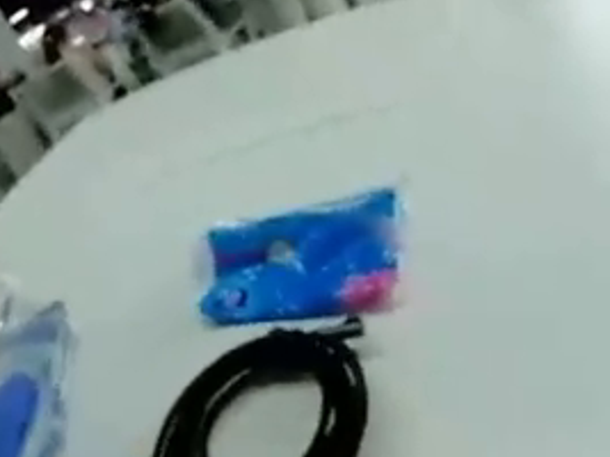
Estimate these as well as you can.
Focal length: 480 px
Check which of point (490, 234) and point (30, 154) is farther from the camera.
point (30, 154)
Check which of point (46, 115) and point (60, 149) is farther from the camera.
point (46, 115)
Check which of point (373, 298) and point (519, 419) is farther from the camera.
point (373, 298)
